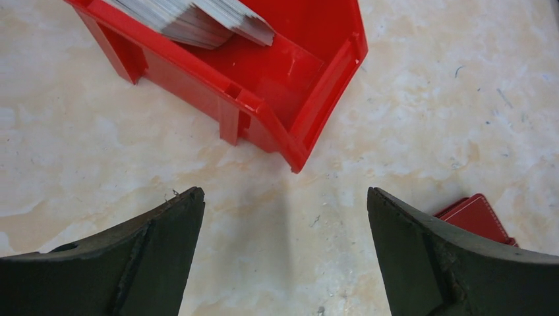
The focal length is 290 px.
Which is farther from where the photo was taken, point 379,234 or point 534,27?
point 534,27

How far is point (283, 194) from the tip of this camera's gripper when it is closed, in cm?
6.9

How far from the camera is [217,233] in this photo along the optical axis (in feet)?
0.658

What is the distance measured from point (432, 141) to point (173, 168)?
8.66 inches

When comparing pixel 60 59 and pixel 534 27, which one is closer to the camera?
pixel 60 59

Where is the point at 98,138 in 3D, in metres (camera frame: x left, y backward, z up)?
(0.133, -0.202, 0.014)

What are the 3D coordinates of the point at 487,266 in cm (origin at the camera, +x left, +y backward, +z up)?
(-4.4, -6.1, -2.4)

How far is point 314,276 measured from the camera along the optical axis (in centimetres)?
20.5

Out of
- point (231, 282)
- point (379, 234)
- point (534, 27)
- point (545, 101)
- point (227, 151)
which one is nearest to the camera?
point (379, 234)

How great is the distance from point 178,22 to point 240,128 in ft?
0.239

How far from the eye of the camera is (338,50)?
208 mm

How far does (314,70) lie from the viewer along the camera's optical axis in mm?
247

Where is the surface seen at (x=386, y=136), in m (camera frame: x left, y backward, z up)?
(-0.089, -0.248, 0.018)

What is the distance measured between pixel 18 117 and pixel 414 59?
32.9 cm

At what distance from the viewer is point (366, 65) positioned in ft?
0.864

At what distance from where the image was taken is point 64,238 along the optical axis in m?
0.182

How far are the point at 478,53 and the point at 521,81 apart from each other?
0.054 metres

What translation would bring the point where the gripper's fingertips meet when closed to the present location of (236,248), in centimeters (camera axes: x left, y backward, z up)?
(3.3, -5.1, -4.5)

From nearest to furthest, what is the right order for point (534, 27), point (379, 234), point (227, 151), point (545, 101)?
point (379, 234) → point (227, 151) → point (545, 101) → point (534, 27)

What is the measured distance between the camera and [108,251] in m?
0.070

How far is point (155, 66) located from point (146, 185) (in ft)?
0.269

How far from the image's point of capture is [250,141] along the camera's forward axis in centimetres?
21.8

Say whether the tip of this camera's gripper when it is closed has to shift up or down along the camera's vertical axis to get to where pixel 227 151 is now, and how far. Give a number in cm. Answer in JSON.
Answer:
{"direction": "up", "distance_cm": 2.4}

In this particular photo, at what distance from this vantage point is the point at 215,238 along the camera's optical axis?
20.0cm

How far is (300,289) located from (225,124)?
12.6 cm

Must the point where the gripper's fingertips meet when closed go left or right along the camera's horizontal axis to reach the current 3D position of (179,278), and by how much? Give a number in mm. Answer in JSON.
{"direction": "left", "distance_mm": 43}

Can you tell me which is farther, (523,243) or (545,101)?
(545,101)
